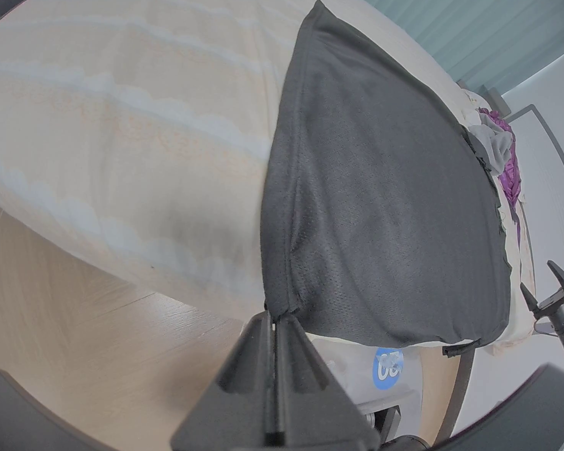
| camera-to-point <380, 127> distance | 17.3 centimetres |
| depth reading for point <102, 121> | 7.5 centimetres |
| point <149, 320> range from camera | 38.9 centimetres |
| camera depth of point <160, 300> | 41.5 centimetres |
